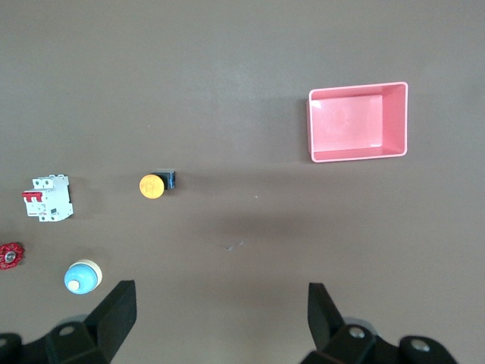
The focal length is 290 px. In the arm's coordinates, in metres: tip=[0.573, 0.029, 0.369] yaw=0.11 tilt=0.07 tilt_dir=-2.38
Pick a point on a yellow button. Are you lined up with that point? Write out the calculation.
Yellow button: at (152, 186)
Where the gripper would land: (247, 183)
Gap right in the picture: about -0.148 m
Gap up in the picture: about 0.009 m
Picture right, in the arm's axes = (cos(yaw), sin(yaw)) = (cos(0.11), sin(0.11)) = (0.994, 0.110)
Picture up, in the arm's axes = (-sin(yaw), cos(yaw)) = (-0.110, 0.994)
Move = gap right * picture right + gap up * picture up = -0.148 * (0.994, 0.110) + 0.009 * (-0.110, 0.994) = (-0.148, -0.007) m
New position = tip + move = (0.573, 0.029) + (-0.148, -0.007) = (0.425, 0.022) m
Length of the move = sqrt((-0.148)^2 + (-0.007)^2) = 0.148 m
Lined up (within 0.02 m)? 0.148 >= 0.02, so no
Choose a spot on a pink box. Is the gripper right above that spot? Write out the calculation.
Pink box: at (356, 121)
Where the gripper would land: (247, 183)
Gap right in the picture: about 0.189 m
Gap up in the picture: about 0.107 m
Picture right, in the arm's axes = (cos(yaw), sin(yaw)) = (cos(0.11), sin(0.11)) = (0.994, 0.110)
Picture up, in the arm's axes = (-sin(yaw), cos(yaw)) = (-0.110, 0.994)
Move = gap right * picture right + gap up * picture up = 0.189 * (0.994, 0.110) + 0.107 * (-0.110, 0.994) = (0.176, 0.127) m
New position = tip + move = (0.573, 0.029) + (0.176, 0.127) = (0.749, 0.156) m
Length of the move = sqrt(0.176^2 + 0.127^2) = 0.217 m
Lined up (within 0.02 m)? 0.217 >= 0.02, so no
